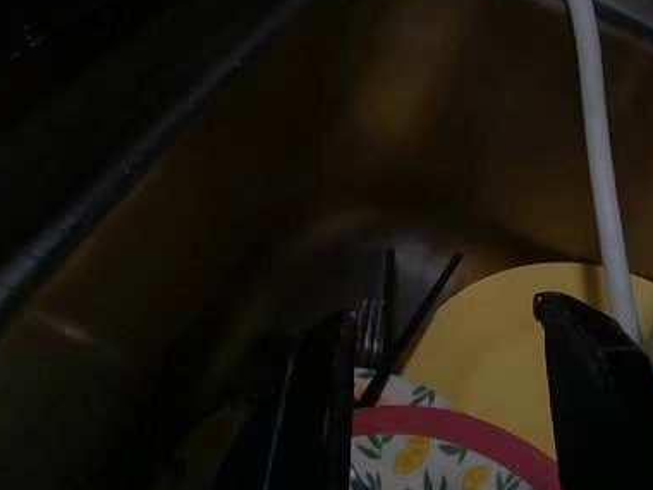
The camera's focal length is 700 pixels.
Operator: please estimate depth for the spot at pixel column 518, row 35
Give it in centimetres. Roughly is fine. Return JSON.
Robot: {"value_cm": 32}
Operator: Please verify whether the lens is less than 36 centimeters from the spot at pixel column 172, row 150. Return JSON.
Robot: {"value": true}
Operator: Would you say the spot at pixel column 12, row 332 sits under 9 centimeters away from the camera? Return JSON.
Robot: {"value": false}
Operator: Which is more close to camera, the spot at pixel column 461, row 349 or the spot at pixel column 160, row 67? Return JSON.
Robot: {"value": "spot at pixel column 160, row 67"}
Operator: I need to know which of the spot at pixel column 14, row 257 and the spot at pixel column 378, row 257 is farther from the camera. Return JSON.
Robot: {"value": "spot at pixel column 378, row 257"}
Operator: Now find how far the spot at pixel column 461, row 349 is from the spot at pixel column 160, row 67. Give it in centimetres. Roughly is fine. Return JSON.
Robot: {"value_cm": 25}
